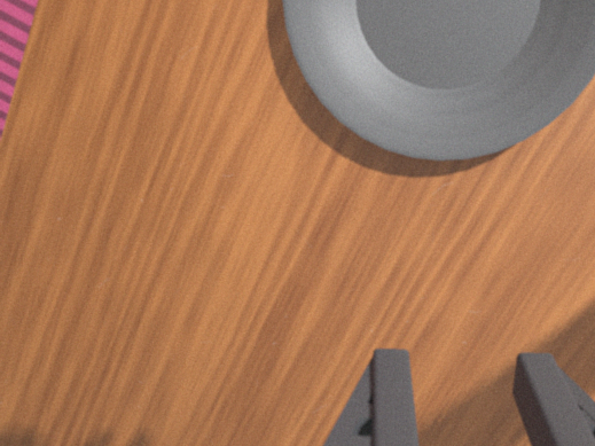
Horizontal and vertical move so the jaws point at the surface at (274, 408)? Reply in plain English.
Answer:
Move 9.4 centimeters to the left and 24.8 centimeters down to align with the surface at (274, 408).
What is the projected distance from the fingertips to the plate seen at (452, 21) along the approach direction? Reply in plain English.
Answer:
It's 28.0 centimeters.
How far to the side of the end effector does the surface at (227, 427) lie? Reply in plain English.
Answer:
Should be 13.5 centimeters to the left.
How far to the left or right of where the gripper is pointing is the surface at (377, 170)? Reply in plain English.
Answer:
1.2 centimeters to the left, approximately.
I need the approach-axis distance from the fingertips to the surface at (227, 427). Reply in plain English.
Answer:
29.1 centimeters or so.
Tell me the distance from the camera to the surface at (377, 170). Reply in plain English.
Answer:
That's 38.4 centimeters.
Along the approach axis only, how far from the fingertips to the surface at (274, 408)? Reply in plain English.
Answer:
About 28.4 centimeters along the axis.
